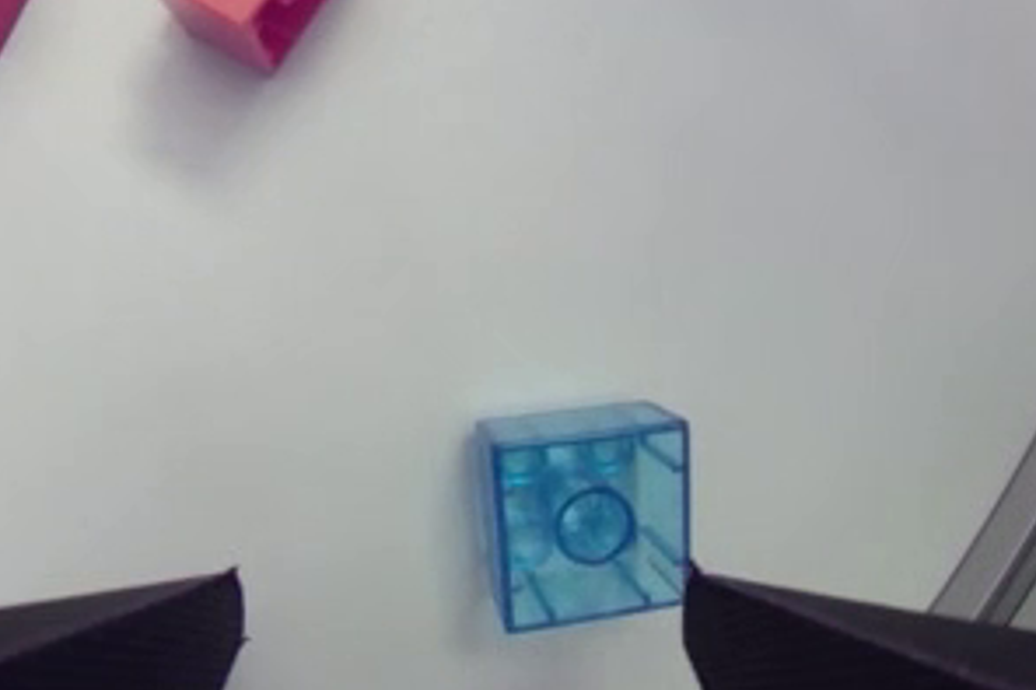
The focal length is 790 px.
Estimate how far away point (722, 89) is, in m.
0.135
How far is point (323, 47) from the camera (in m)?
0.127
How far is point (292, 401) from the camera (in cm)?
13.6
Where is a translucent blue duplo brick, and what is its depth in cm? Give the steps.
Location: (582, 467)
Edges: (486, 528), (687, 503)
Size in the image = sqrt((687 - 486)**2 + (528 - 503)**2) = 203 px
Physical size ~ 3.1 cm
Depth = focal length * physical size / size in the image = 790 * 3.1 / 203 = 12.1 cm
